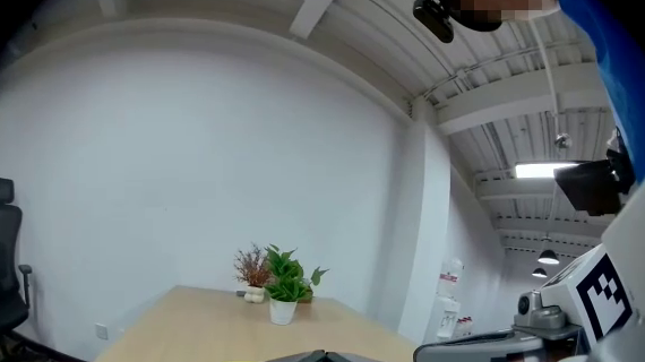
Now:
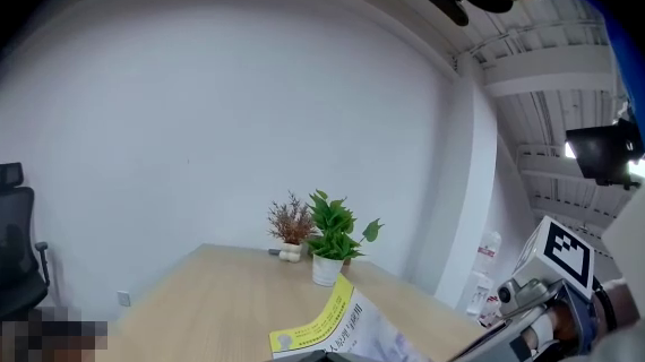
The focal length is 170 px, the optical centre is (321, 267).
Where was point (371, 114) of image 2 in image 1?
[329, 165]
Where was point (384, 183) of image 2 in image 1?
[342, 226]
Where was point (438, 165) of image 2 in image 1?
[394, 204]
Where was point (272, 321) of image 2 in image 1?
[227, 355]
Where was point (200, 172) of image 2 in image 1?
[176, 220]
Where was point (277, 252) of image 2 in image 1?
[243, 294]
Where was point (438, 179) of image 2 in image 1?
[394, 217]
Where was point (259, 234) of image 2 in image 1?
[226, 278]
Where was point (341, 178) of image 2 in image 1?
[301, 224]
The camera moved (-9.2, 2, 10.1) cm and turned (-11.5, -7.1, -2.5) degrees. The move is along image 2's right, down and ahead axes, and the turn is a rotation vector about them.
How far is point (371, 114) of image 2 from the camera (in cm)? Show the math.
Match in image 1: (329, 165)
Lens distortion: too large to triangulate
Depth: about 81.4 cm
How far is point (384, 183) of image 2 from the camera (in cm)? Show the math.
Match in image 1: (342, 226)
Lens distortion: too large to triangulate
Depth: about 100.6 cm
